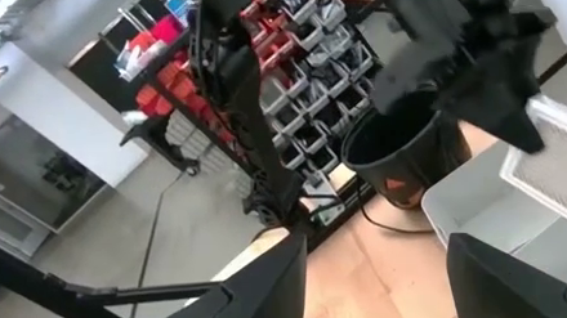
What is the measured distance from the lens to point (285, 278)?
0.079 meters

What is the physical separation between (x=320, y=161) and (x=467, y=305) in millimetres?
2372

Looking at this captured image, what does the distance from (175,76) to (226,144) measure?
56.0 cm

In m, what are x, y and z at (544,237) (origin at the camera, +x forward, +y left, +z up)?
(0.365, -0.249, -0.075)

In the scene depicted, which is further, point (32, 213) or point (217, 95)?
point (32, 213)

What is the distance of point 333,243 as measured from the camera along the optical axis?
2.397 ft

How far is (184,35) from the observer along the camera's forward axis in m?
2.249

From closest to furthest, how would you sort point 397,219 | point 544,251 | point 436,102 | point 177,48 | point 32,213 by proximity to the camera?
point 436,102 → point 544,251 → point 397,219 → point 177,48 → point 32,213

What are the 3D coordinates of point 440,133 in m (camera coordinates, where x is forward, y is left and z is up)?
(0.535, -0.209, 0.034)

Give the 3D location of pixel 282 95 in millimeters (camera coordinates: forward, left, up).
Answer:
(2295, -6, 339)

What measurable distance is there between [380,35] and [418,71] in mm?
3520

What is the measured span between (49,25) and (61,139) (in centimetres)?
131.8

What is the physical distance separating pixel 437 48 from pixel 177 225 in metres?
3.938

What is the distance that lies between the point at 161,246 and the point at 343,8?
2700 millimetres

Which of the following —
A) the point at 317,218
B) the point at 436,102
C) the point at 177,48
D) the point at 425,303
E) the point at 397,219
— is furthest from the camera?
the point at 177,48

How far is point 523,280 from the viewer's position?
6.9 centimetres

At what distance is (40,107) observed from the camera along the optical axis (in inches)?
204.66

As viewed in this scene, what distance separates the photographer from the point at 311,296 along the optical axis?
0.672 meters

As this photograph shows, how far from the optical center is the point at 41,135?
532.0cm

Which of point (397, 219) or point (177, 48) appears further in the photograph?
point (177, 48)

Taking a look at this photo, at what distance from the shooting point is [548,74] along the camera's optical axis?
1.907 metres

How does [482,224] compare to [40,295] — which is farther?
[40,295]

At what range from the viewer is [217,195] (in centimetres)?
381.6
